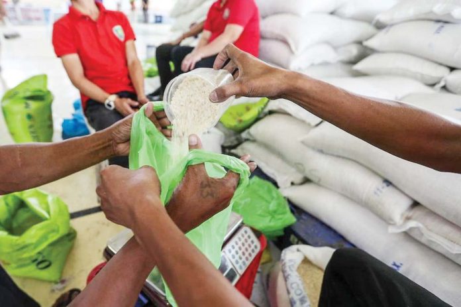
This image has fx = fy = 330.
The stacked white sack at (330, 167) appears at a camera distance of 137 centimetres.
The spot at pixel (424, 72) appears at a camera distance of 156 centimetres.
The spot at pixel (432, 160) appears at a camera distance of 87 centimetres.
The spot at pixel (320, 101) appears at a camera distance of 88 centimetres.
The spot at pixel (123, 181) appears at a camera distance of 66 centimetres.
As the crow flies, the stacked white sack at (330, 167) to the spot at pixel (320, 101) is 55 centimetres.
